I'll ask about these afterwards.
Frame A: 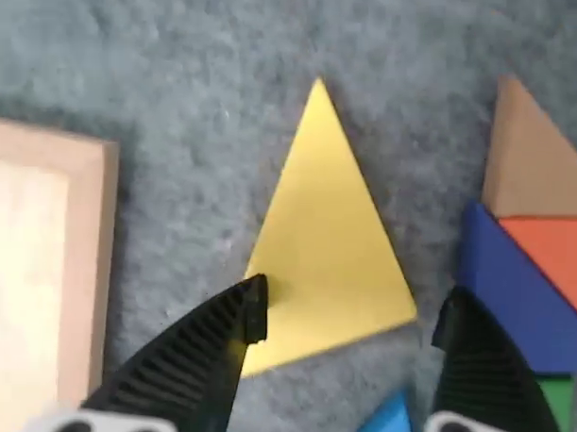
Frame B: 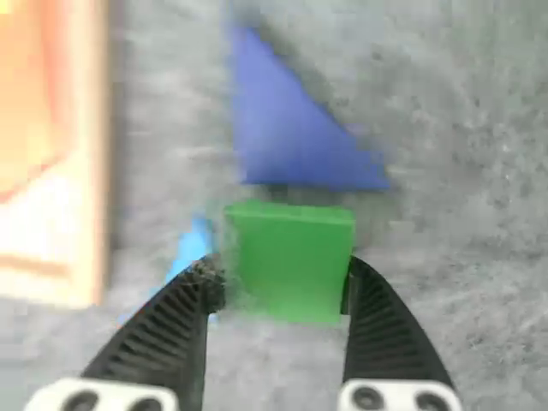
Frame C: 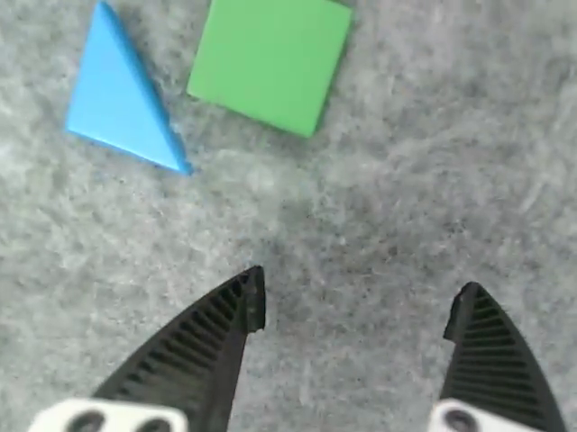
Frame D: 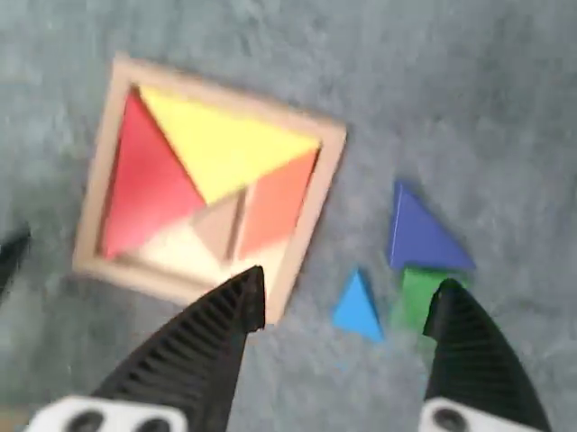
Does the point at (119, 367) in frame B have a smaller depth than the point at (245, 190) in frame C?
Yes
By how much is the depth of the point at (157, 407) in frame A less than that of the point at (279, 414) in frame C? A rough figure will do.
0.06 m
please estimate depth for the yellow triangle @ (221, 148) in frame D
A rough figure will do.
0.21 m
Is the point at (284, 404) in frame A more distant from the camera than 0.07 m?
Yes
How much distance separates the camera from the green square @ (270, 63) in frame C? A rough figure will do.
0.11 m
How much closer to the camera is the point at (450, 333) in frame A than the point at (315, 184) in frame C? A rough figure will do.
0.02 m
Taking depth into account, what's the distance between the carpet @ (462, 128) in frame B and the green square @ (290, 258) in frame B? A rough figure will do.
0.07 m
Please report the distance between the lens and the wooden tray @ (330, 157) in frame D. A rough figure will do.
0.21 m
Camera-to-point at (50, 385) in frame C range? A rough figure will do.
0.13 m
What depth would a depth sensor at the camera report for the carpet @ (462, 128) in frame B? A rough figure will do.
0.13 m
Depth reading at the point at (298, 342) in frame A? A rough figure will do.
0.13 m
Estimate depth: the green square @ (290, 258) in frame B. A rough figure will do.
0.11 m
